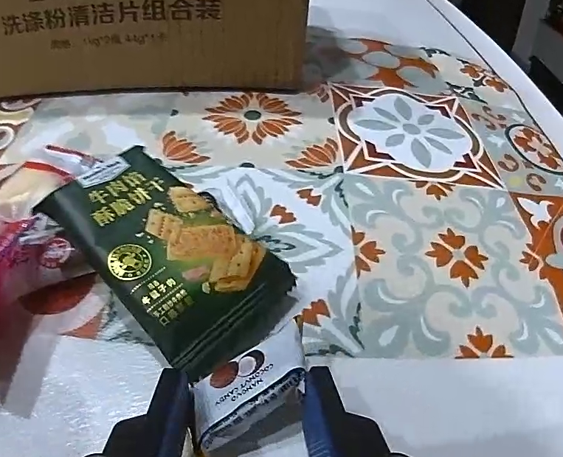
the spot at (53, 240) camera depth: 147 mm
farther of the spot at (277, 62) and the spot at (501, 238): The spot at (277, 62)
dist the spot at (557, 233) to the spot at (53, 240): 228 mm
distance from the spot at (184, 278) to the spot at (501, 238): 144 mm
